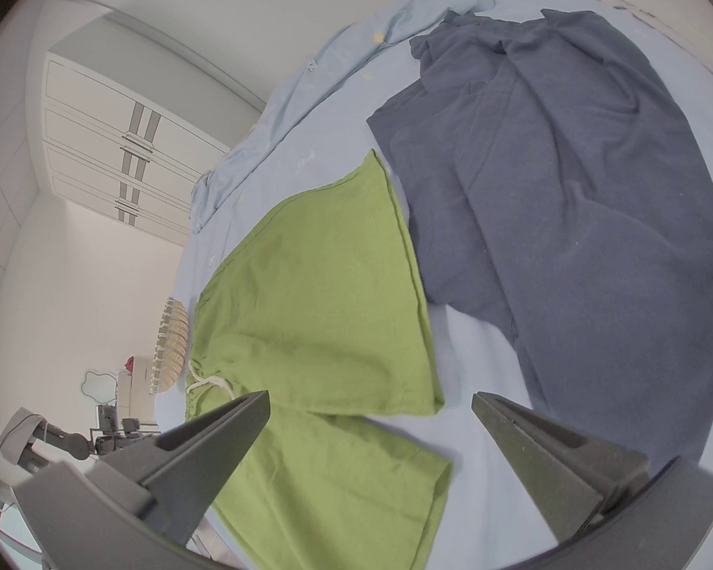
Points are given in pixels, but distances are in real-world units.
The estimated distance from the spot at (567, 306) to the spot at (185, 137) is 1.620 metres.
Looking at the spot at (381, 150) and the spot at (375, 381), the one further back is the spot at (381, 150).
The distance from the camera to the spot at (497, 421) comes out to 0.065 metres.
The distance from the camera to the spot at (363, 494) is 0.126 metres.
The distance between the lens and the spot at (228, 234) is 0.520 metres.
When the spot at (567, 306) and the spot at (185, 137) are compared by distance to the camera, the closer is the spot at (567, 306).
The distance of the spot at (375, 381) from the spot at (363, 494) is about 0.090 metres.
